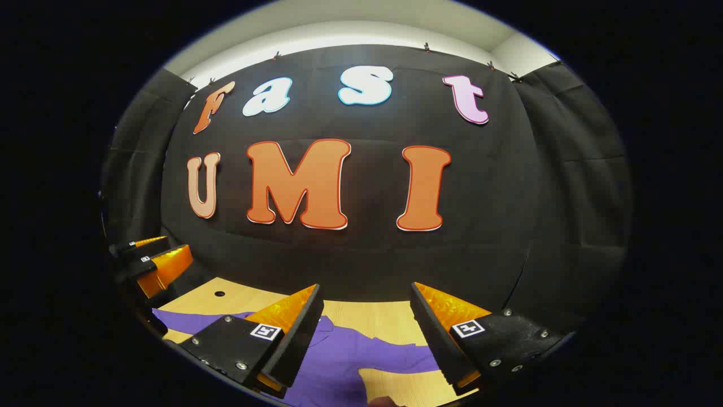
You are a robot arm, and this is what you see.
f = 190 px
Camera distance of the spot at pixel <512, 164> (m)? 0.506 meters
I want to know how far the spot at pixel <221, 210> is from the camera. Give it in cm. 55.6 centimeters
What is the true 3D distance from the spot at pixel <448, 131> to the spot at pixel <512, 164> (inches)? 12.3 inches
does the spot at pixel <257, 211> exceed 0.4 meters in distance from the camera yes
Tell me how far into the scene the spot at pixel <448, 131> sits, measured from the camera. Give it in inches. 19.6 inches
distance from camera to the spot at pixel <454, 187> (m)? 0.536 meters
